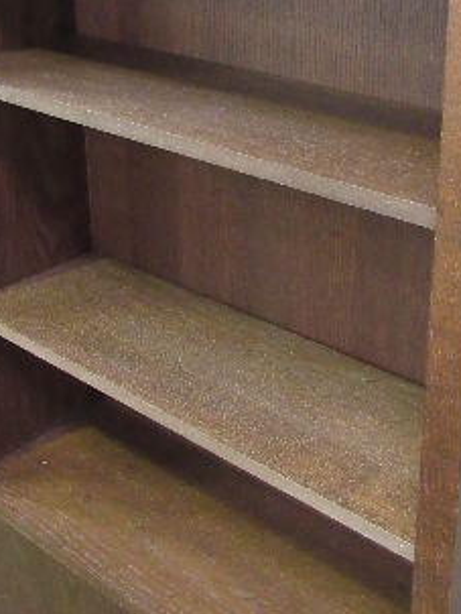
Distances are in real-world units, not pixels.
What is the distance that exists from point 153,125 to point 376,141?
0.26 meters

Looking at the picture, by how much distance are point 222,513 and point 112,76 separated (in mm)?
698

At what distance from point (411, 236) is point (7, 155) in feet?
2.20

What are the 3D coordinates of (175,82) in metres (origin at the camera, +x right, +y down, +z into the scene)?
(-0.07, -0.30, 1.28)

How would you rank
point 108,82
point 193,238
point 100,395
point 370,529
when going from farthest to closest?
1. point 100,395
2. point 193,238
3. point 108,82
4. point 370,529

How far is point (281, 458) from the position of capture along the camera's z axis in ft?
3.84

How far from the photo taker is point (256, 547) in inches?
59.1

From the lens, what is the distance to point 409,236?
1.27 m

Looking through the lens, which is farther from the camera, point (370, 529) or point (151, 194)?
point (151, 194)

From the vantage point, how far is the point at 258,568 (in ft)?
4.81

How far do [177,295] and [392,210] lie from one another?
71 centimetres

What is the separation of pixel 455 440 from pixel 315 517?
0.65 m

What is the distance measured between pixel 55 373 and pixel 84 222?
0.27m

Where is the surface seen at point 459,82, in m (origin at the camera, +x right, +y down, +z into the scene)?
(0.19, -0.19, 0.79)

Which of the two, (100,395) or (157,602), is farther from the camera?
(100,395)

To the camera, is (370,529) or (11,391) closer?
(370,529)

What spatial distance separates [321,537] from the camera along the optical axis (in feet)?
4.97

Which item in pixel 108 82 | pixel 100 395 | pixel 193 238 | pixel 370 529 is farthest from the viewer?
pixel 100 395

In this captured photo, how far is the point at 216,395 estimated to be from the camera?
1303 mm

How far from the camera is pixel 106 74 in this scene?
4.36ft

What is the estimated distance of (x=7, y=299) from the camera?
1.57 metres

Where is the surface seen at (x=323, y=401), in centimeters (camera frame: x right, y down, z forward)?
(12, 12, 129)

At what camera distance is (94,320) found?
1504mm
